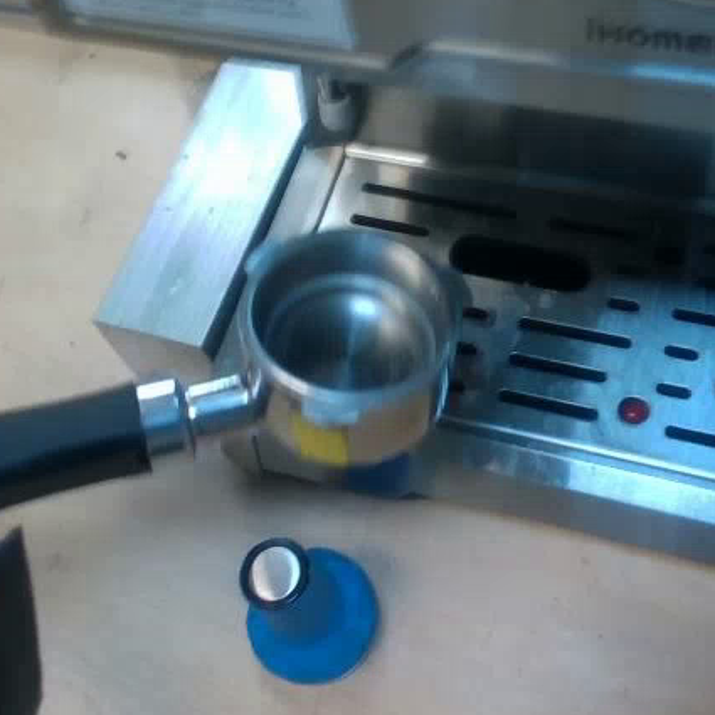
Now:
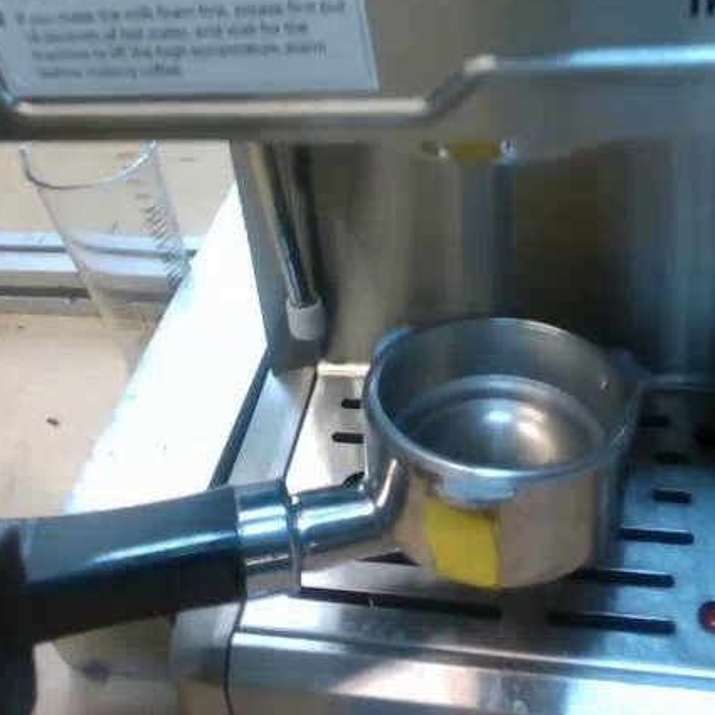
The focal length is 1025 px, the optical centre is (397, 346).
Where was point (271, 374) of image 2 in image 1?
[306, 149]
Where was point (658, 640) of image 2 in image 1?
[583, 423]
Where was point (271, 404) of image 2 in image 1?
[304, 177]
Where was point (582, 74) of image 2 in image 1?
[506, 65]
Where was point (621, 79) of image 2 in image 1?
[535, 72]
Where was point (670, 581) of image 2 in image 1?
[603, 377]
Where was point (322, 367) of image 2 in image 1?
[349, 149]
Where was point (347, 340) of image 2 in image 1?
[375, 129]
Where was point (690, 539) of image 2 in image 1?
[628, 343]
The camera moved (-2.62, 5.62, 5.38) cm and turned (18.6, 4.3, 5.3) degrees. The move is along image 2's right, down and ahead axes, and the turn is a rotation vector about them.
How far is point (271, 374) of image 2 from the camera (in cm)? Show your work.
Match in image 1: (306, 149)
Lens distortion: small
Corrected for the turn = (306, 149) rotated by (-18.6, -4.3, -5.3) degrees = (226, 497)
Disparity in y = 497 - 374 = 123 px
Pixels from centre = 497 - 346 = 151 px
Depth = (focal length * move down - pixels from centre * move ahead) / disparity = (1025 * 5.62 - 151 * 5.38) / 123 = (5760.5 - 812.38) / 123 = 4948.12 / 123 = 40.2 cm
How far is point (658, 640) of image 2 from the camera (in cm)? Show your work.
Match in image 1: (583, 423)
Lens distortion: small
Corrected for the turn = (583, 423) rotated by (-18.6, -4.3, -5.3) degrees = (538, 760)
Disparity in x = 538 - 658 = -120 px
Pixels from centre = 538 - 397 = 141 px
Depth = (focal length * move right - pixels from centre * move ahead) / disparity = (1025 * (-2.62) - 141 * 5.38) / (-120) = (-2685.5 - 758.58) / (-120) = -3444.08 / (-120) = 28.7 cm
